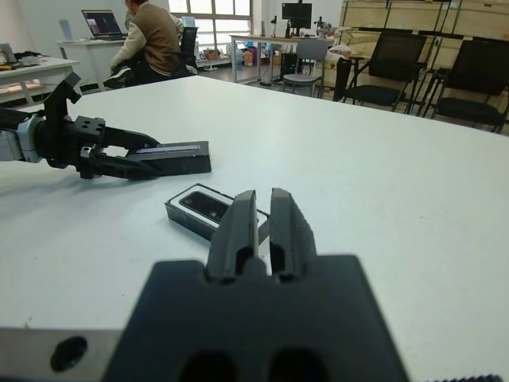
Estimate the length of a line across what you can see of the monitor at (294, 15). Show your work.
True size: about 42.6 cm
Edge pixels: (282, 15), (311, 15)
Size in the image = 311 - 282 = 29 px
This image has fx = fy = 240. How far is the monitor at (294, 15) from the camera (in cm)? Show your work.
Distance = focal length * true size / size in the image = 240 * 42.6 / 29 = 352.6 cm
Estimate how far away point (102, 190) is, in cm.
29.5
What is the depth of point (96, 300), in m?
0.177
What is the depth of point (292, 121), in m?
0.544
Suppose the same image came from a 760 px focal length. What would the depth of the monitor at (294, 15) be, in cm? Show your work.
Distance = focal length * true size / size in the image = 760 * 42.6 / 29 = 1116.4 cm
